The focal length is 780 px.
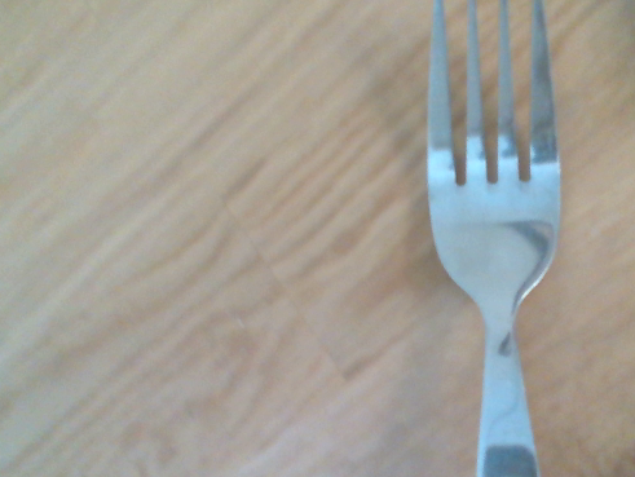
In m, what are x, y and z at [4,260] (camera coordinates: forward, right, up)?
(0.191, -0.074, -0.005)

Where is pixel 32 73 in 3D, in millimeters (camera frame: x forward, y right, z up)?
(195, -69, 40)

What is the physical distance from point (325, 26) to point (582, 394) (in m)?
0.099

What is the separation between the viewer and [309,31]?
182 mm

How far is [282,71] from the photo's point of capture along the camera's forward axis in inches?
7.17

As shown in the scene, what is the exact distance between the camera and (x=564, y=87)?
0.552ft

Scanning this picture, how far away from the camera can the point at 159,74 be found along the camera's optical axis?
0.618ft

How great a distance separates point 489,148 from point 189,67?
7.3 centimetres

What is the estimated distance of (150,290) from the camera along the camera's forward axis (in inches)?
7.20

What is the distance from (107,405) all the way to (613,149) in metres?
0.125

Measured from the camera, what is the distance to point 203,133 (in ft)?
0.605

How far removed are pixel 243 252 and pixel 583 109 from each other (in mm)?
81

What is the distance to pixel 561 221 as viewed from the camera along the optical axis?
0.165 meters

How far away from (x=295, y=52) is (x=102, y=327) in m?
0.078

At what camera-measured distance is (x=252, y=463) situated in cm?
17.4

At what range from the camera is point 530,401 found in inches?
6.41

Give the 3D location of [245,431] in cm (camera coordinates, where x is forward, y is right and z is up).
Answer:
(17.5, -1.6, -4.3)

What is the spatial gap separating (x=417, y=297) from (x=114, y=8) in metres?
0.101
